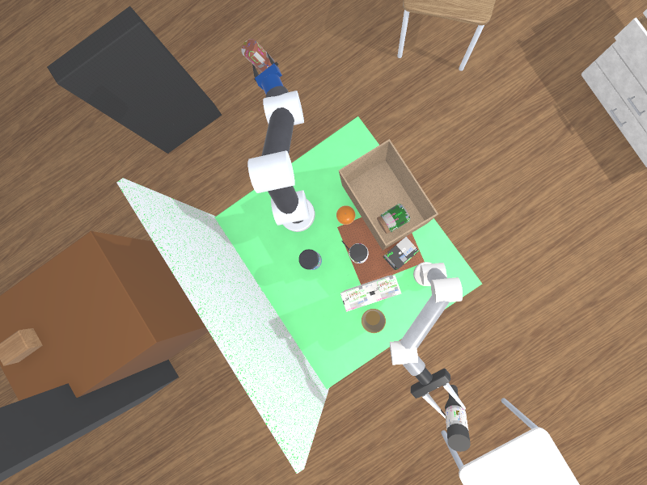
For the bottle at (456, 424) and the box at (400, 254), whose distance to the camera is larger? the box
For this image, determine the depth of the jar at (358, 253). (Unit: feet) around 4.5 feet
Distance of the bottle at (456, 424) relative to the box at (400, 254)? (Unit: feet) around 1.8 feet
